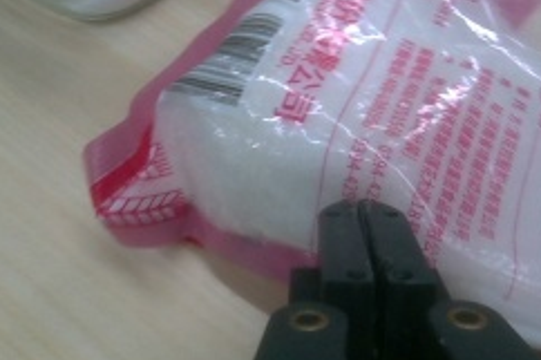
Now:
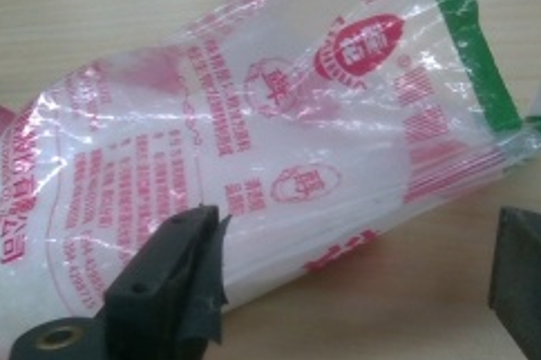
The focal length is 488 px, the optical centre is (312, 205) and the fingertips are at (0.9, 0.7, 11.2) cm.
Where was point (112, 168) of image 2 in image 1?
[440, 88]
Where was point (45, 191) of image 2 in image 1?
[353, 60]
